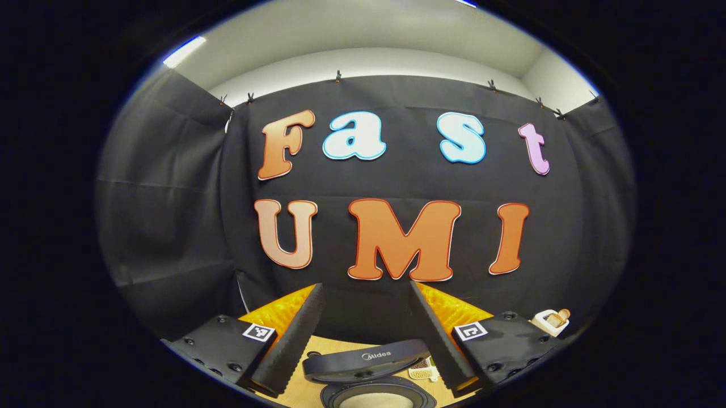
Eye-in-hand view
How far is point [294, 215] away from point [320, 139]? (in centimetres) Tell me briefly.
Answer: About 35.5 cm apart.
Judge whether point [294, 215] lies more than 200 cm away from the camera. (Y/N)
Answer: N.
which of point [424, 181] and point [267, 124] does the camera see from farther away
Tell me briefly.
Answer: Point [267, 124].
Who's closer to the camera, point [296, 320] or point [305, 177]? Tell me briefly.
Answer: Closer: point [296, 320]
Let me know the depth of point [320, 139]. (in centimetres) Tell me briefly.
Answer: About 65.8 cm from the camera.
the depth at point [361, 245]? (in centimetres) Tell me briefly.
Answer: Roughly 59.3 cm.
